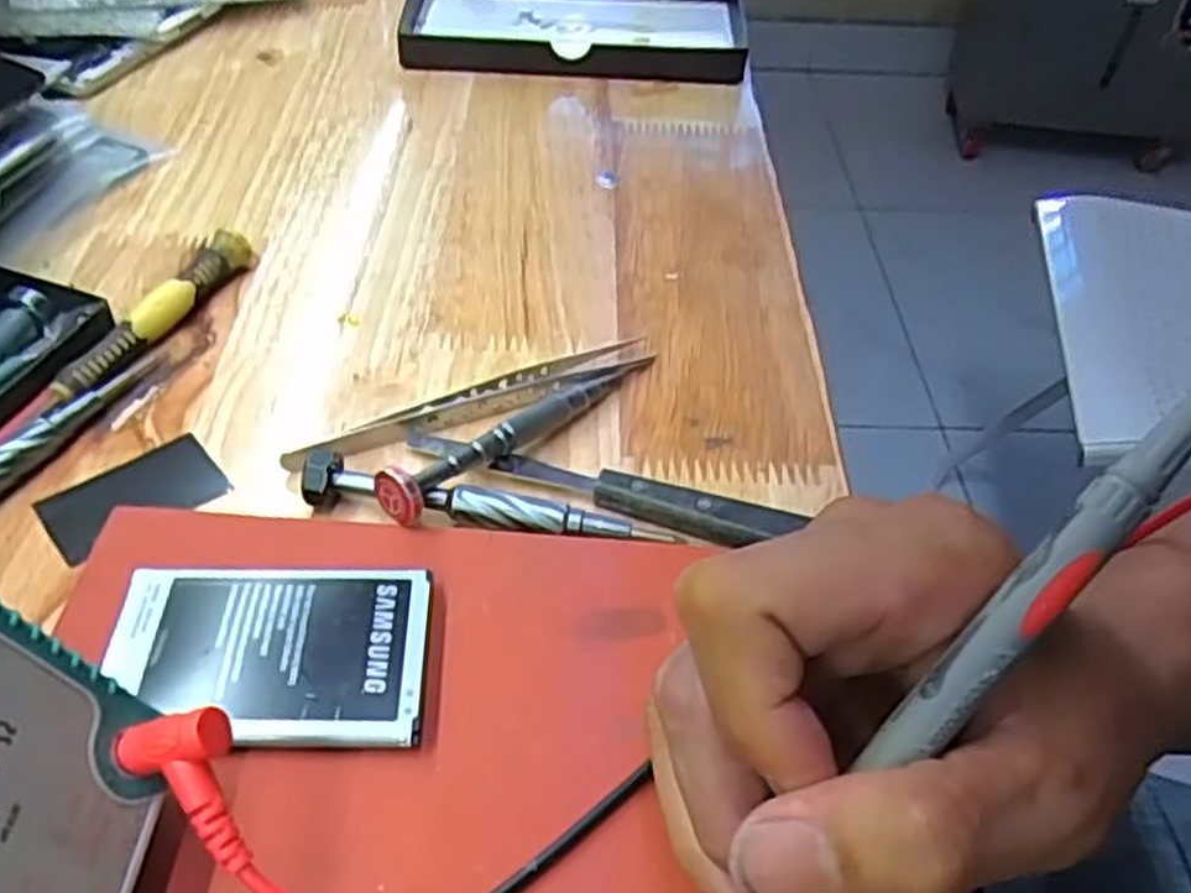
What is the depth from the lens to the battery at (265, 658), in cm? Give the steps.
Opposite edges: (103, 658), (426, 660)
True span across the line of sight ≈ 8.2 cm
Span in pixels = √((426 - 103)² + (660 - 658)²) = 323 px
Focal length ≈ 970 px
Depth = focal length × true span / span in pixels = 970 × 8.2 / 323 = 24.6 cm
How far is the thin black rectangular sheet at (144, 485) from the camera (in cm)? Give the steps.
Opposite edges: (48, 538), (213, 459)
True span across the line of sight ≈ 5.6 cm
Span in pixels = √((213 - 48)² + (538 - 459)²) = 183 px
Depth = focal length × true span / span in pixels = 970 × 5.6 / 183 = 29.7 cm
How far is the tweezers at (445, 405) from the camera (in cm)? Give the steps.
Opposite edges: (280, 467), (644, 345)
True span across the line of sight ≈ 12.7 cm
Span in pixels = √((644 - 280)² + (467 - 345)²) = 384 px
Depth = focal length × true span / span in pixels = 970 × 12.7 / 384 = 32.1 cm
